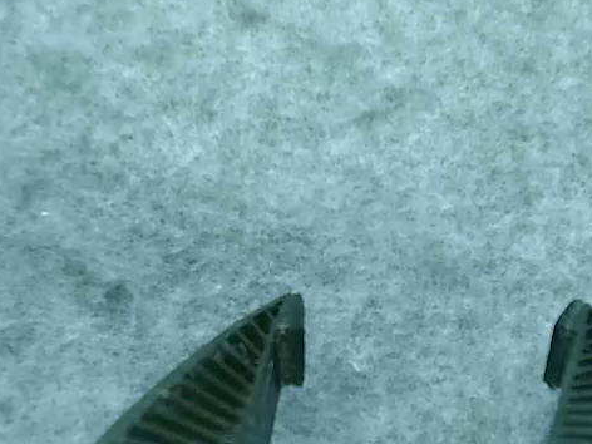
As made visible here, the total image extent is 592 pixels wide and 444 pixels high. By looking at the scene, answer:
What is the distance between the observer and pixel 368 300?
5.30 inches

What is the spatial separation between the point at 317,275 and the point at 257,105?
1.70 inches

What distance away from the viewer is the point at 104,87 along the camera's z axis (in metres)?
0.14

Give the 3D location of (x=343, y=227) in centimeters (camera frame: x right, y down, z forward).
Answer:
(1.1, 0.1, 13.5)

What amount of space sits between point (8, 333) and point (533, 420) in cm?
12.4

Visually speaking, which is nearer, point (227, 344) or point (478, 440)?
point (227, 344)

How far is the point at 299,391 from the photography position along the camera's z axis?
0.13 meters

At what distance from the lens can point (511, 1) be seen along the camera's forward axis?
138 millimetres

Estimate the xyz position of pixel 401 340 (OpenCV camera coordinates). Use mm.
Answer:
(25, 28, 134)

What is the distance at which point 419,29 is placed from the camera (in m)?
0.14

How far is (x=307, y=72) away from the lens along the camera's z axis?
0.450 feet

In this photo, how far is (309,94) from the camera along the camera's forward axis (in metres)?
0.14

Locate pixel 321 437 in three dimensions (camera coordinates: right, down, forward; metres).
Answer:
(0.006, 0.050, 0.134)

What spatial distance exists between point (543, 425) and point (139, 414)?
3.70 inches

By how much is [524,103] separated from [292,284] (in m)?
0.07

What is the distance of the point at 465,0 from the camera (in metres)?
0.14

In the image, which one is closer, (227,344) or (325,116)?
(227,344)

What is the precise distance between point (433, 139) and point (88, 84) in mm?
83

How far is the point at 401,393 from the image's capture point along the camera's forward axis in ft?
0.44

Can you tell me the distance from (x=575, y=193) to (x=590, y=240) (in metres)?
0.01

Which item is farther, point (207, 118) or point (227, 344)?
point (207, 118)
